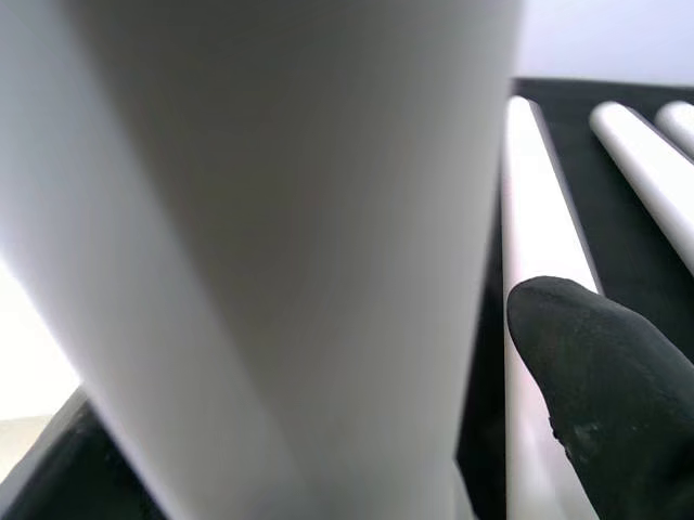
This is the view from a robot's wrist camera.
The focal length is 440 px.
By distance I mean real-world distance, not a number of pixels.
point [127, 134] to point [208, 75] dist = 0.03 m.
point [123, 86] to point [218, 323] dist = 0.06 m.
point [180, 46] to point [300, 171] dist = 0.03 m.
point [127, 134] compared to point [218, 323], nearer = Point [218, 323].
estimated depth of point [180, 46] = 0.08 m.
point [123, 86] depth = 0.10 m.
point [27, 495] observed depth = 0.06 m.
